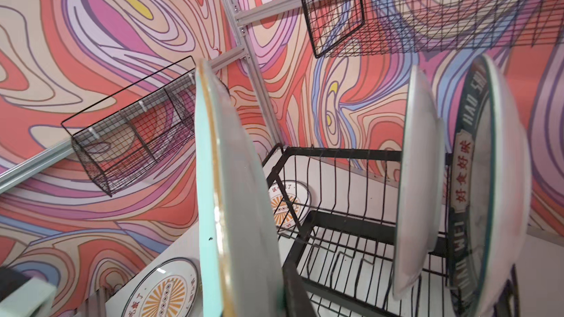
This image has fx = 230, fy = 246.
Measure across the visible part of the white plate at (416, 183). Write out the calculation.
Real span: about 14.4 cm
Edge pixels: (413, 286), (430, 87)
Span in pixels = sqrt((430 - 413)^2 + (286 - 87)^2) = 200 px
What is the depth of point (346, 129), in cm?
66.2
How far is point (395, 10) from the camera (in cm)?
42.0
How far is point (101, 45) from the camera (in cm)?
55.7
